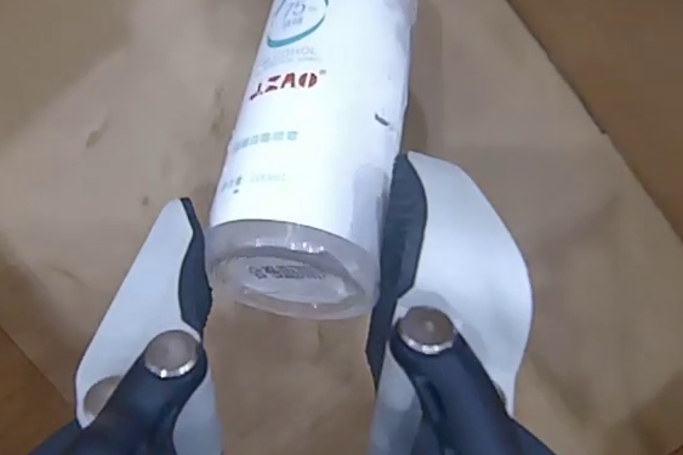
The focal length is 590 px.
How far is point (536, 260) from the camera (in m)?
0.206
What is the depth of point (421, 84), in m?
0.198
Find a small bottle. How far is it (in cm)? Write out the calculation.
Pixel: (319, 121)
Edge pixels: (251, 77), (405, 103)
Size in pixels = √((405 - 251)² + (103 - 77)²) = 156 px
Real size ≈ 3.3 cm
Distance = focal length · real size / size in pixels = 590 · 3.3 / 156 = 12.5 cm
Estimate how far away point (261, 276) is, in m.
0.114
